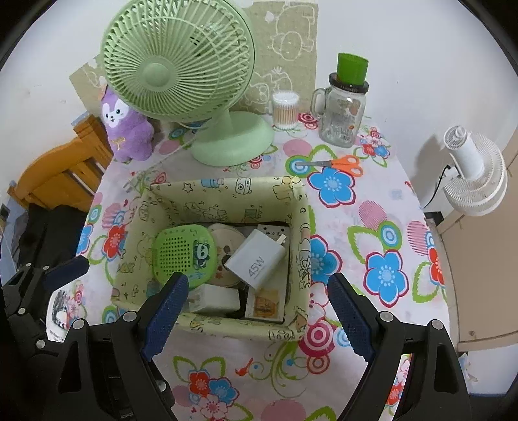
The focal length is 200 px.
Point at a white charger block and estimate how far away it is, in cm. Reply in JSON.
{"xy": [258, 256], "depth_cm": 21.5}
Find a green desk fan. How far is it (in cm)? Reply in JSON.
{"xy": [178, 60], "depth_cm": 14.9}
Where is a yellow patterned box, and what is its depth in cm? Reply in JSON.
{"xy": [268, 199], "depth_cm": 22.8}
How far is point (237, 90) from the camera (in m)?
0.220
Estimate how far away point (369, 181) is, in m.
0.319
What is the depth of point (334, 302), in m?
0.103
